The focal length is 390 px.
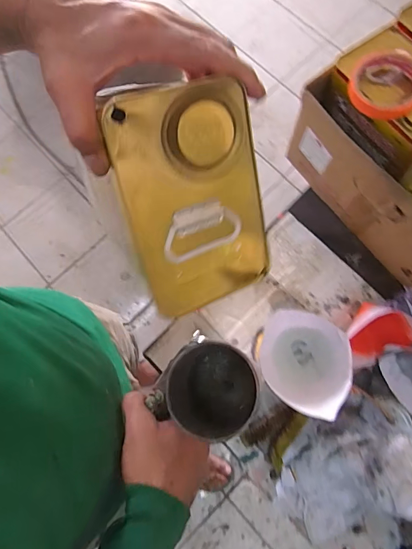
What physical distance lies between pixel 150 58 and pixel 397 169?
0.409m

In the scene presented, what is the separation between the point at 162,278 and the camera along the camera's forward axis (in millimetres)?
292

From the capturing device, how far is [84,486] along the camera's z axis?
321 mm

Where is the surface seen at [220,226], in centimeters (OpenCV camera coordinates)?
(1.1, -3.8, 29.6)

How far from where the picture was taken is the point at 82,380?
350 mm

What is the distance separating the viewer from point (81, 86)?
0.240m

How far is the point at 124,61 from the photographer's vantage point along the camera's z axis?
240 millimetres

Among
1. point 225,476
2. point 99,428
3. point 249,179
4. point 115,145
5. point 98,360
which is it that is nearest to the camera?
point 115,145

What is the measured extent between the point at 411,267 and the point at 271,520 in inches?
40.54

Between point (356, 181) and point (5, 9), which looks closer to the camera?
point (5, 9)

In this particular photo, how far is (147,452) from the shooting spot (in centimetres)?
36.1

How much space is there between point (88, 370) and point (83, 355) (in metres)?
0.018

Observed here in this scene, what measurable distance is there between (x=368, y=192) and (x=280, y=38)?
4.539 ft

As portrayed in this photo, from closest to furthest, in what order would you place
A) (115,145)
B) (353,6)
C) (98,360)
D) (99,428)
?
(115,145), (99,428), (98,360), (353,6)

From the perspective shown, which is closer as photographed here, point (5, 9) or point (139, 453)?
point (5, 9)

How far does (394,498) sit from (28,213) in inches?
57.30

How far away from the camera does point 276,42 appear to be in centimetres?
159.3

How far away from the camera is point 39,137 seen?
1636 mm

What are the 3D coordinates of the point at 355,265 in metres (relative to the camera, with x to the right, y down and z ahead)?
(0.264, -0.018, 0.677)

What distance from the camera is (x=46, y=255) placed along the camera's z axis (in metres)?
1.472

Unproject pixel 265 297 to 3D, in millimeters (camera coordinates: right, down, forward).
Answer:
(104, 35, 672)

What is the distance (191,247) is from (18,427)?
0.162 meters

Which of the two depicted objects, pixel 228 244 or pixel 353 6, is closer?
pixel 228 244
